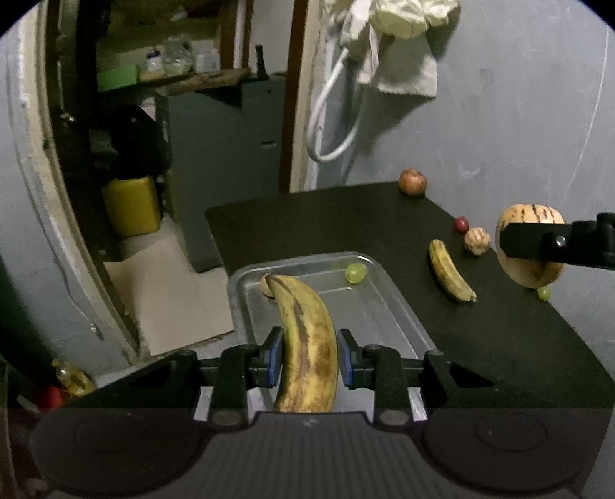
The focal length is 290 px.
What's the distance to the grape at (356,273) from the camera position? Roughly is fine. Answer: 37cm
Please report the distance between the lens and the small melon at (477,241). Roughly is fine. Answer: 45cm
the point at (280,121) or the tray at (388,296) nearer to camera Answer: the tray at (388,296)
